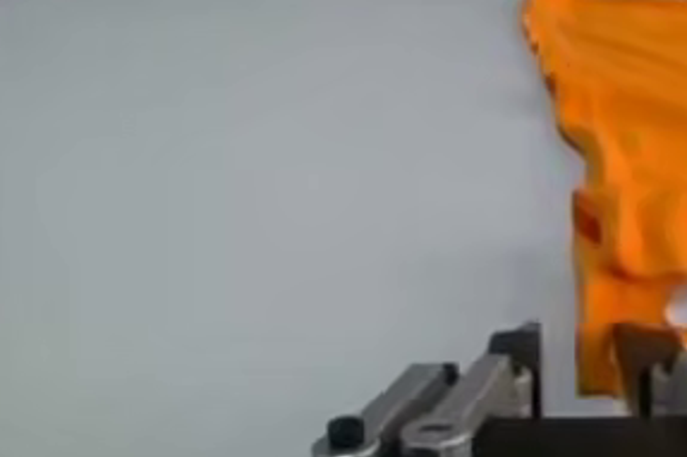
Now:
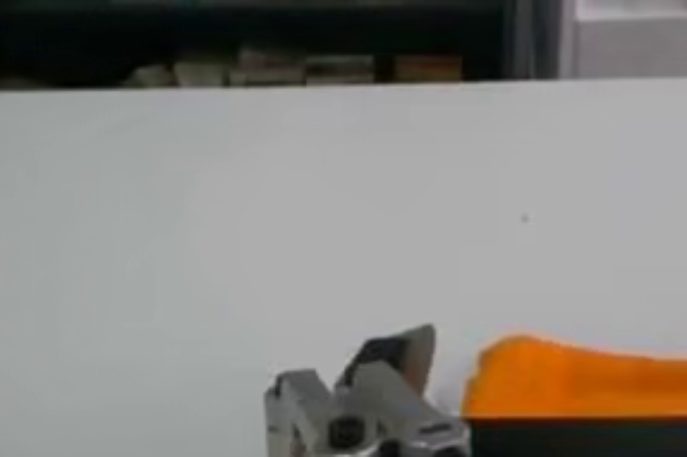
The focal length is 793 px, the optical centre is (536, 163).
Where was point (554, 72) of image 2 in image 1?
hidden
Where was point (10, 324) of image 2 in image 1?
[284, 13]
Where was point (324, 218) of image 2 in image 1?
out of view
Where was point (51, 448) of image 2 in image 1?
[329, 50]
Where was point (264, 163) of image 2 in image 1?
out of view
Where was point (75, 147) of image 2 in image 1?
out of view
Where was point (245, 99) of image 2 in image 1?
out of view
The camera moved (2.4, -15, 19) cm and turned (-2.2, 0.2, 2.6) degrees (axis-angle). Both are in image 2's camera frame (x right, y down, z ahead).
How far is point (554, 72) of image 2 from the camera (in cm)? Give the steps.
In image 1: hidden, so can't triangulate
Estimated depth ≈ 145.5 cm
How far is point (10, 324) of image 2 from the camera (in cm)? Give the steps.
In image 1: (284, 13)
Lens distortion: small
Corrected for the turn = (284, 13) rotated by (2.2, -0.2, -2.6) degrees = (272, -7)
Shift in y = -7 − 324 = -331 px
Pixels from centre = -7 − 163 = -170 px
Depth = (focal length × move down − pixels from centre × move ahead) ÷ shift = (793 × (-15) − (-170) × 19) ÷ (-331) = (-11895 − (-3230)) ÷ (-331) = -8665 ÷ (-331) = 26.2 cm
